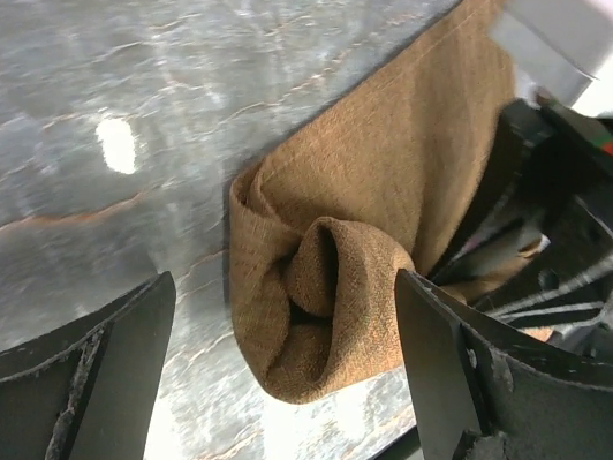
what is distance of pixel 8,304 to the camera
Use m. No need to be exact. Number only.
0.13

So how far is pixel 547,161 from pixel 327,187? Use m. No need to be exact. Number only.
0.09

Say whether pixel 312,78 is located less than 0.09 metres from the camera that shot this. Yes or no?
no

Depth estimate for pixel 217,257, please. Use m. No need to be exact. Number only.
0.17

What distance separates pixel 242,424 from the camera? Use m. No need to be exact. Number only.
0.20

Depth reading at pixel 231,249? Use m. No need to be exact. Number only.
0.17

